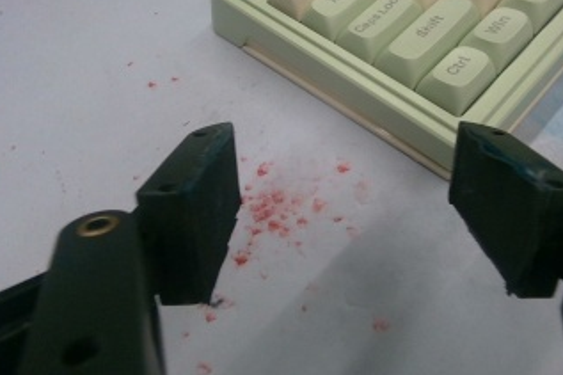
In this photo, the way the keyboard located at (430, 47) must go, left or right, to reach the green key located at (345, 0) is left.
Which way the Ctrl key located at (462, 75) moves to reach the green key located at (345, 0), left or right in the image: left.
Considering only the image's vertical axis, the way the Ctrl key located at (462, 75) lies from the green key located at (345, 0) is down.
